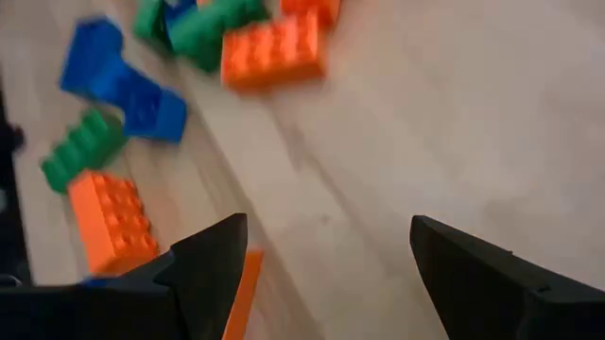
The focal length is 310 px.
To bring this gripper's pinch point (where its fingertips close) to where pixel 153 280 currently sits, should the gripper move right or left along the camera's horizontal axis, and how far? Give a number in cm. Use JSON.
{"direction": "left", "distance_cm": 3.9}

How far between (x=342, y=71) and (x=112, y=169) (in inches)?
7.22

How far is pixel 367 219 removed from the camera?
153 millimetres

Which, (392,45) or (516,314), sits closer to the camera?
(516,314)

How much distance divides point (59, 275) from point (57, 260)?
12 mm

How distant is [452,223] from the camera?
0.139 meters

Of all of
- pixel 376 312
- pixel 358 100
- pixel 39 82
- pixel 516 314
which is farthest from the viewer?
pixel 39 82

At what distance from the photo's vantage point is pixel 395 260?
14.4cm

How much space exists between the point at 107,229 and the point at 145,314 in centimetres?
15.6

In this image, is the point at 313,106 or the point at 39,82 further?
the point at 39,82

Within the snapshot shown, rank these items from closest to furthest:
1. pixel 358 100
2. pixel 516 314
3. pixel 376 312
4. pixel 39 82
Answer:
pixel 516 314 < pixel 376 312 < pixel 358 100 < pixel 39 82

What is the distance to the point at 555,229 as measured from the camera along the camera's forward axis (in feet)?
0.409

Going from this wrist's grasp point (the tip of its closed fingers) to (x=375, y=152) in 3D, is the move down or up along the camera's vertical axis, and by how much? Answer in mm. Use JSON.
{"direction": "up", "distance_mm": 28}

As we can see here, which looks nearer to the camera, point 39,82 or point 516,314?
point 516,314

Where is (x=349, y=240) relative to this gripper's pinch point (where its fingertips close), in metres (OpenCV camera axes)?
(0.012, 0.016, 0.044)

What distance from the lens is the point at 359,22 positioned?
0.599ft

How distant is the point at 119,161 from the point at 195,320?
0.675 ft

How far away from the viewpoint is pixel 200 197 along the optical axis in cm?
19.3

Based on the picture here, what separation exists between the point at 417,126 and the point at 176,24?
0.164 metres

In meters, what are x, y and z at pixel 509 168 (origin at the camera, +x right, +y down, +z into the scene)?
(0.092, -0.001, 0.136)

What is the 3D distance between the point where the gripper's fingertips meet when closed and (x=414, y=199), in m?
0.057

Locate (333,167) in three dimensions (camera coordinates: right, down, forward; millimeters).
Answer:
(15, -2, 166)

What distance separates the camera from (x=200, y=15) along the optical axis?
19.2 centimetres

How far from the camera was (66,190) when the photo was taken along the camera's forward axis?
0.729 ft

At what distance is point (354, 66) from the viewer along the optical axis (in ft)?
0.578

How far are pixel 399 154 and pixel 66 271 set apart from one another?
245 mm

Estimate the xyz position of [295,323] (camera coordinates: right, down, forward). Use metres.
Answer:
(-0.005, 0.077, 0.153)
